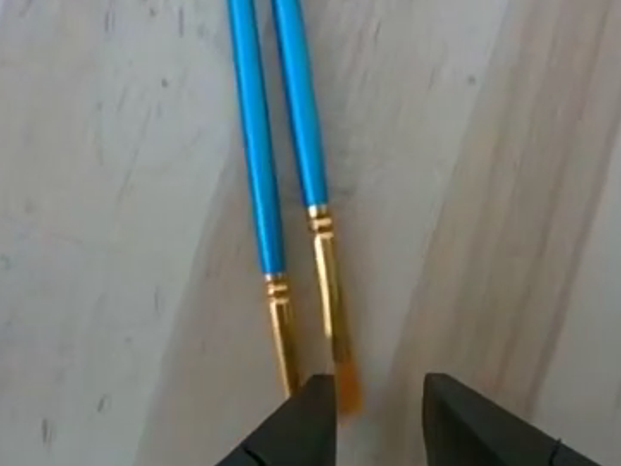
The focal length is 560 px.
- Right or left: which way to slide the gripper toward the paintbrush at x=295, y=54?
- Left, that's it.
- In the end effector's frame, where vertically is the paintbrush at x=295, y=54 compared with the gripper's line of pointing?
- Go 6.3 cm up.
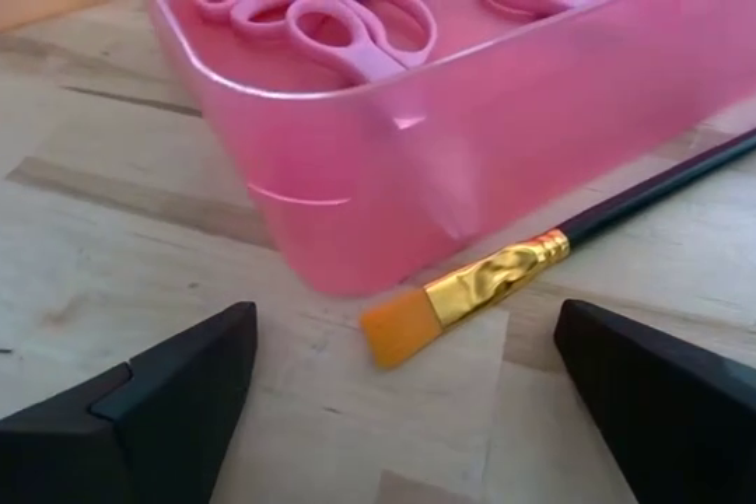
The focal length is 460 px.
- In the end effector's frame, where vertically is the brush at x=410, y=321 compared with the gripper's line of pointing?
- Go 0.3 cm up.
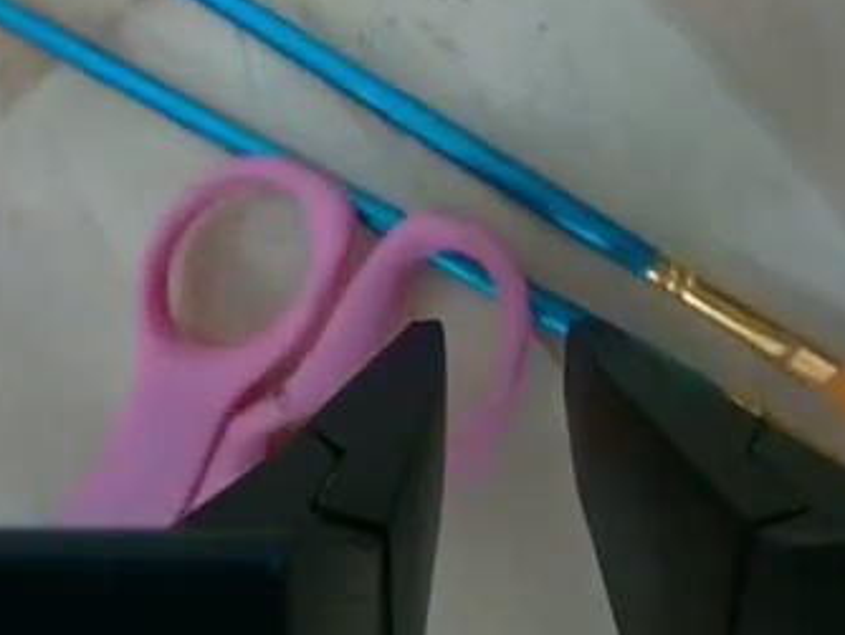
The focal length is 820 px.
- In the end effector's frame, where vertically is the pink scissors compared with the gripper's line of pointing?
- Go 1.1 cm down.
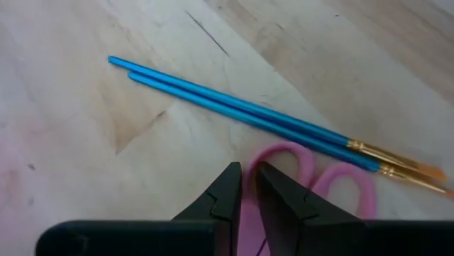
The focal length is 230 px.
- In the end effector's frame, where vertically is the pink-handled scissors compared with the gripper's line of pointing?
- Go 3.2 cm down.
